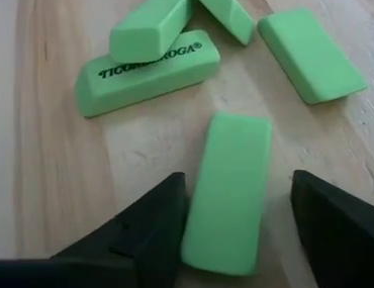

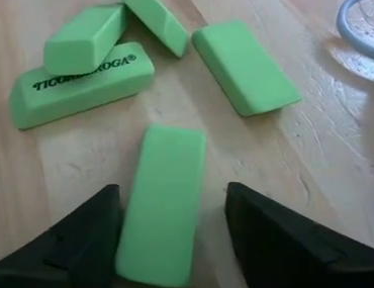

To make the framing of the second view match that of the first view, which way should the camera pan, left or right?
left
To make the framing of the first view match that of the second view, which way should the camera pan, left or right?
right
